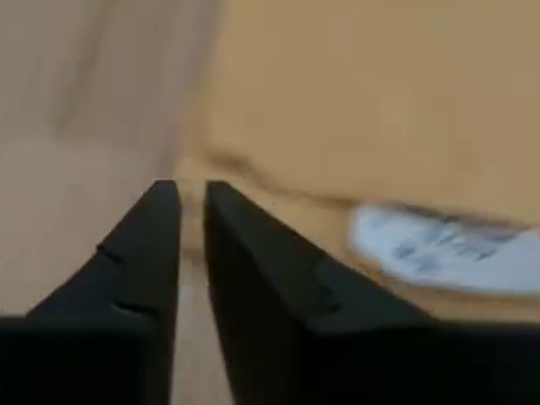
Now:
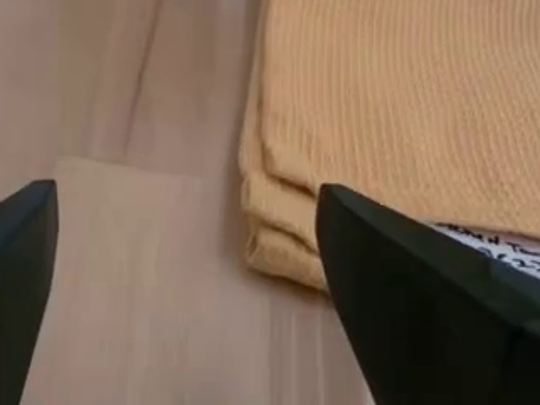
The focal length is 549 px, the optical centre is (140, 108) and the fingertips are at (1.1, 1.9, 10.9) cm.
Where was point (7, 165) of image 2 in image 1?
out of view
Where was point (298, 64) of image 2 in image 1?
[260, 30]
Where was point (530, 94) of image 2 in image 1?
[525, 57]
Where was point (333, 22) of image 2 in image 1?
out of view
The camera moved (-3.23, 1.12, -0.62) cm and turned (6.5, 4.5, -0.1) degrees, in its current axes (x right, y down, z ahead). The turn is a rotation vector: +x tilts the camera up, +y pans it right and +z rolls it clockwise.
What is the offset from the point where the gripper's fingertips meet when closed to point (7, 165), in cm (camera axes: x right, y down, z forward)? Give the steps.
In image 1: out of view, so can't triangulate
Depth ≈ 16.8 cm
Right of the camera = (x - centre x) · depth / focal length = (7 - 140) · 16.8 / 549 = -4.1 cm
Down from the camera = (y - centre y) · depth / focal length = (165 - 108) · 16.8 / 549 = 1.7 cm
From the fingertips = (right, down, depth) - fingertips = (-4.1, 1.7, 16.8) - (1.1, 1.9, 10.9) = (-5.2, -0.2, 5.9) cm
If I closed now, would that point be between the fingertips? no
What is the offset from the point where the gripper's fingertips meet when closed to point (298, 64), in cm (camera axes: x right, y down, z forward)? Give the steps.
In image 1: (260, 30)
Lens distortion: small
Corrected for the turn = (260, 30) rotated by (-6.5, -4.5, 0.1) degrees = (215, 94)
Disparity in x = 215 - 298 = -83 px
Pixels from centre = 215 - 140 = 75 px
Depth = (focal length · move right - pixels from centre · move ahead) / disparity = (549 · (-3.23) - 75 · (-0.62)) / (-83) = (-1773.27 - (-46.5)) / (-83) = -1726.77 / (-83) = 20.8 cm
Right of the camera = (x - centre x) · depth / focal length = (298 - 140) · 20.8 / 549 = 6.0 cm
Down from the camera = (y - centre y) · depth / focal length = (64 - 108) · 20.8 / 549 = -1.7 cm
From the fingertips = (right, down, depth) - fingertips = (6.0, -1.7, 20.8) - (1.1, 1.9, 10.9) = (4.9, -3.6, 9.9) cm
If I closed now, would that point be between the fingertips? no
